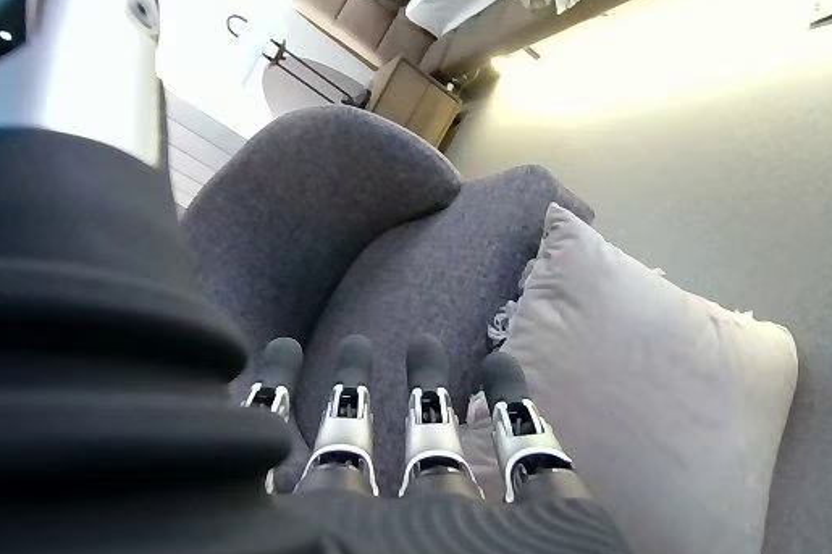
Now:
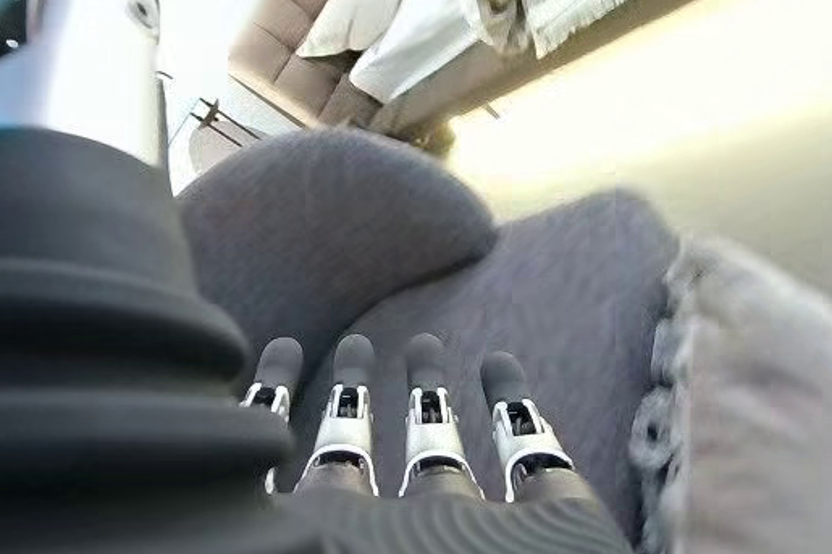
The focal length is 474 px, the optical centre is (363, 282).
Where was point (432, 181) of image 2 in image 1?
[410, 150]
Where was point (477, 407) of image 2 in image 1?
[416, 305]
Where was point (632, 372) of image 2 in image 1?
[505, 288]
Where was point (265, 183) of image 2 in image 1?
[300, 143]
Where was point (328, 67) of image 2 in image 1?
[386, 1]
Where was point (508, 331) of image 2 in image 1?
[443, 259]
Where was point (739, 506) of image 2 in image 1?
[527, 363]
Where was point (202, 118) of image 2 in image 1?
[272, 58]
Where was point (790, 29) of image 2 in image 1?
[776, 1]
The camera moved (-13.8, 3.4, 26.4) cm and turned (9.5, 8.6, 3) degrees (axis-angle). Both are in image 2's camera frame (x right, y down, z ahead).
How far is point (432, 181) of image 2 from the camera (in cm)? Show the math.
In image 1: (410, 150)
Lens distortion: small
With the camera's turn undone = (410, 150) rotated by (-9.5, -8.6, -3) degrees = (333, 232)
Disparity in x = 333 - 432 = -99 px
Pixels from centre = 333 - 363 = -30 px
Depth = (focal length * move right - pixels from centre * move ahead) / disparity = (474 * (-13.8) - (-30) * 26.4) / (-99) = (-6541.2 - (-792)) / (-99) = -5749.2 / (-99) = 58.1 cm
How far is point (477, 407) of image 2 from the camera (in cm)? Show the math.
In image 1: (416, 305)
Lens distortion: small
With the camera's turn undone = (416, 305) rotated by (-9.5, -8.6, -3) degrees = (348, 384)
Disparity in x = 348 - 477 = -129 px
Pixels from centre = 348 - 363 = -15 px
Depth = (focal length * move right - pixels from centre * move ahead) / disparity = (474 * (-13.8) - (-15) * 26.4) / (-129) = (-6541.2 - (-396)) / (-129) = -6145.2 / (-129) = 47.6 cm
